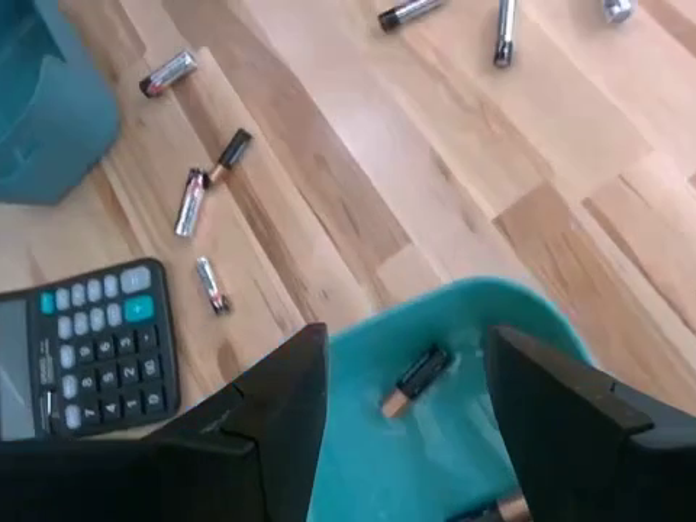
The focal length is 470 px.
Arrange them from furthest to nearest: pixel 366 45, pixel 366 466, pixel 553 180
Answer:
pixel 366 45 > pixel 366 466 > pixel 553 180

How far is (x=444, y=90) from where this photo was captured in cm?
29.3

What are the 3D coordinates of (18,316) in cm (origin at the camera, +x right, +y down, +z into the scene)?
(-24.9, 4.2, 36.4)

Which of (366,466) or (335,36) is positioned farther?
(335,36)

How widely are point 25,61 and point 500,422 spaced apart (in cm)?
53.6

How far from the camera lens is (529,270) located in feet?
0.857

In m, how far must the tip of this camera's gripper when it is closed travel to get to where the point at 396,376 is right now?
0.179

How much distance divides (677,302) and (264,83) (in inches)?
11.72

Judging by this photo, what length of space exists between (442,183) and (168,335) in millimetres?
216

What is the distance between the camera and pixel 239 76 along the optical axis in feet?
1.173

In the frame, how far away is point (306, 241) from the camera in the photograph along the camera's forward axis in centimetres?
31.9

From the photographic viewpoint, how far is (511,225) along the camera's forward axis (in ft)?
0.879

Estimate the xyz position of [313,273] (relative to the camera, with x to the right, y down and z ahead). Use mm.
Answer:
(-22, 8, 314)

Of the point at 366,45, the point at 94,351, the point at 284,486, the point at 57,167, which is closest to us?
the point at 284,486

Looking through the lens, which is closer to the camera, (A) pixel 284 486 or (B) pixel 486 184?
(A) pixel 284 486

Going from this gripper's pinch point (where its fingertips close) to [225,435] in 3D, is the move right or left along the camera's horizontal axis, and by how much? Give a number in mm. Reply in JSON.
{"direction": "left", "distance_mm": 30}

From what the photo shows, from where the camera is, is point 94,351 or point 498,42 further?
point 94,351

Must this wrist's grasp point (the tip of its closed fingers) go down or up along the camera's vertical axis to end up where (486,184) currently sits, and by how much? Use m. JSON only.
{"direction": "up", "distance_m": 0.064}

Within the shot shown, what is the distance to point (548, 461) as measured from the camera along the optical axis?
0.075m

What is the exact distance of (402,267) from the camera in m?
0.291

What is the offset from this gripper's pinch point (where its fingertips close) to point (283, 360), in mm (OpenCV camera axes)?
(-27, -1, -25)

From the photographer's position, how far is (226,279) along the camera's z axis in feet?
1.117

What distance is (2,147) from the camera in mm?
334

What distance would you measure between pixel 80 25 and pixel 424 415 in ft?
1.478

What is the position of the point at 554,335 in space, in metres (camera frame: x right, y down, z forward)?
(0.085, 0.031, 0.190)

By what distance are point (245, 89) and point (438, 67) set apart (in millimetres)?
146

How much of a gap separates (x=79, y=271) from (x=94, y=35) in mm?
212
